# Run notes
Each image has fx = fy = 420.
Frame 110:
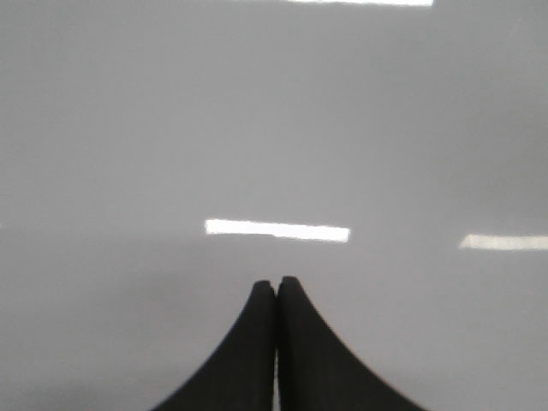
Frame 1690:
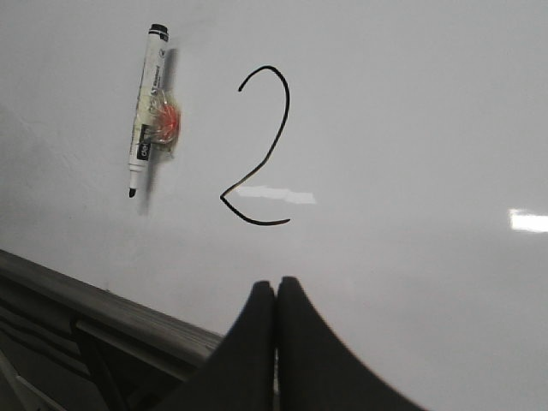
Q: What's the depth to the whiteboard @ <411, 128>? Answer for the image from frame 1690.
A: 241 millimeters
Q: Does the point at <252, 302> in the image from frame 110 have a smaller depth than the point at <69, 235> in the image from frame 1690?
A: Yes
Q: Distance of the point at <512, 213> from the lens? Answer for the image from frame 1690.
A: 211 millimeters
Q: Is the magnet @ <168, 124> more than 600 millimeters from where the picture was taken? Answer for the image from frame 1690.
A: No
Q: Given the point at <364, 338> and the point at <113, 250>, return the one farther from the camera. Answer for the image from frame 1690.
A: The point at <113, 250>
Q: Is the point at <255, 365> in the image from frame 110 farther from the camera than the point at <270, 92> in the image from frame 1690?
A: No
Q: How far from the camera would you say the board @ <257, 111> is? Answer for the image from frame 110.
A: 202 millimeters
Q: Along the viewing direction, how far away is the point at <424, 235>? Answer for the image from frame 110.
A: 202 millimeters
